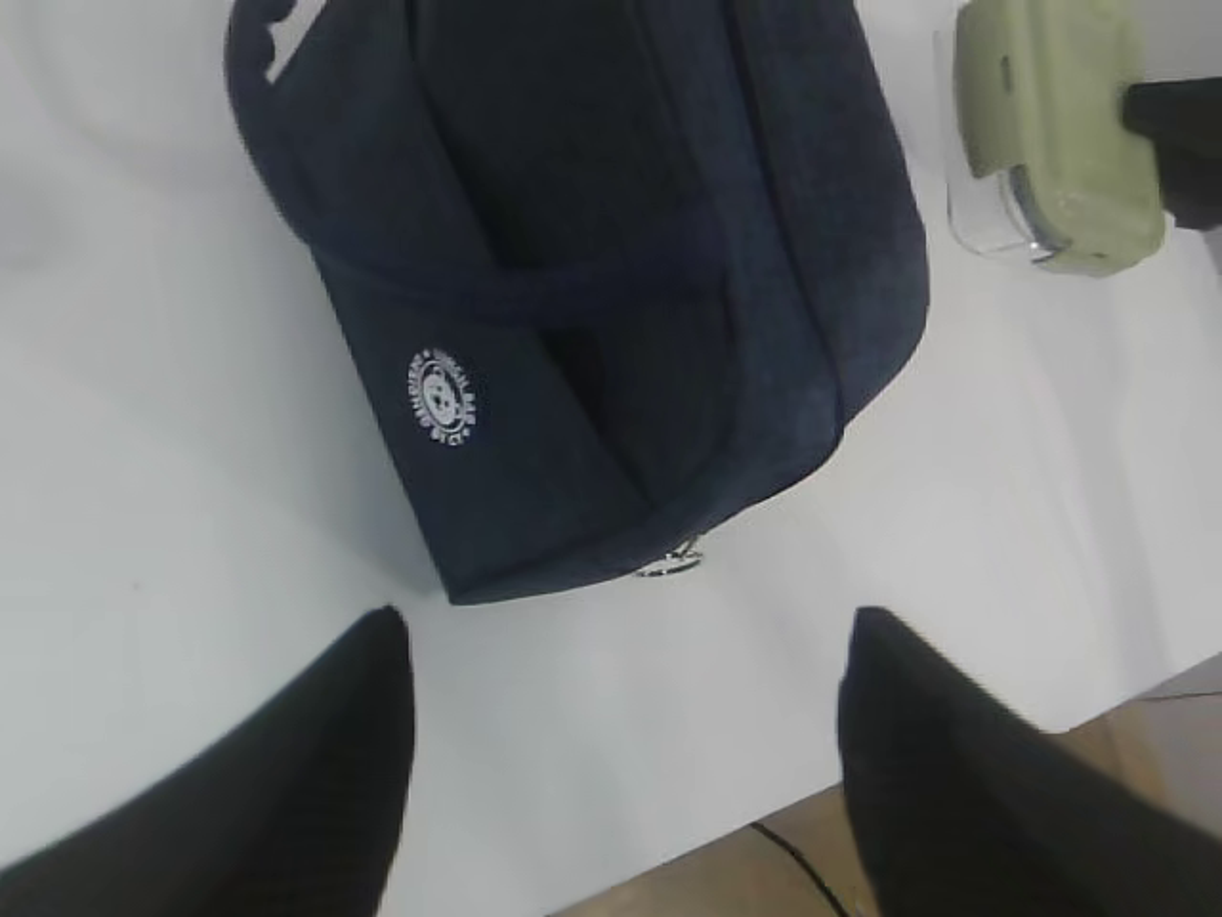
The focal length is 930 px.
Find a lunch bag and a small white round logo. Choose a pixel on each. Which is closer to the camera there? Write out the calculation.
Lunch bag: pixel (575, 287), depth ≈ 16.0 cm
Small white round logo: pixel (445, 396), depth ≈ 21.7 cm
Comparison: 16.0 < 21.7
Closer: lunch bag
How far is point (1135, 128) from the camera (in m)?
0.375
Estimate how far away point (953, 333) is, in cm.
43.6
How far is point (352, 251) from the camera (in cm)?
21.9
